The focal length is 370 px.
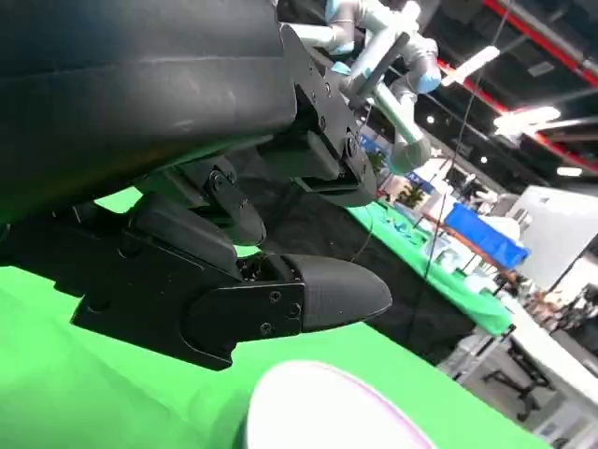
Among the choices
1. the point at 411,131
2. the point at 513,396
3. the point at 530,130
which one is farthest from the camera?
the point at 530,130

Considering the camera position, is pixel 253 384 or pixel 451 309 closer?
pixel 253 384

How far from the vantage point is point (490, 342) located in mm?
967

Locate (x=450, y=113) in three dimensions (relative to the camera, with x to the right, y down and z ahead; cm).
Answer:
(225.7, -173.3, 564.0)

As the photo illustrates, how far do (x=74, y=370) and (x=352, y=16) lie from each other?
1840 mm

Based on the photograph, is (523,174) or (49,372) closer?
(49,372)

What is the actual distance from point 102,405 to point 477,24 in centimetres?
569.9

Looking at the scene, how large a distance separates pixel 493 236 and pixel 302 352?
85.9cm

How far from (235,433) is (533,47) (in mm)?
5532

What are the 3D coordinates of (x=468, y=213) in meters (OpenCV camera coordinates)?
(0.478, -0.035, 1.068)

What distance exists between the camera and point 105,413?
0.190 metres

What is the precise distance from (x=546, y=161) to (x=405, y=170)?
511.9cm

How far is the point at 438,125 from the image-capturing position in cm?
574.0

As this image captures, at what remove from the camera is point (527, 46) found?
14.674 ft

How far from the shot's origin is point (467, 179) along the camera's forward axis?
5.645m

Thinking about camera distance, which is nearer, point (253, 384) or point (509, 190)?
point (253, 384)

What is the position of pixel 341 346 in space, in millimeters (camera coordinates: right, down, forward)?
(44, 143, 434)

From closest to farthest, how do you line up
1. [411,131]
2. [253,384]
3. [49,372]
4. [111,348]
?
[49,372], [111,348], [253,384], [411,131]

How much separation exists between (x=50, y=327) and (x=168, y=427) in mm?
91

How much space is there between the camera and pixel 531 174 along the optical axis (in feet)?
18.548

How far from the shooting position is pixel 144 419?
201 mm

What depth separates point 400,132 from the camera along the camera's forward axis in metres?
1.591

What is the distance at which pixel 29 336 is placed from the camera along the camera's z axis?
0.202 metres
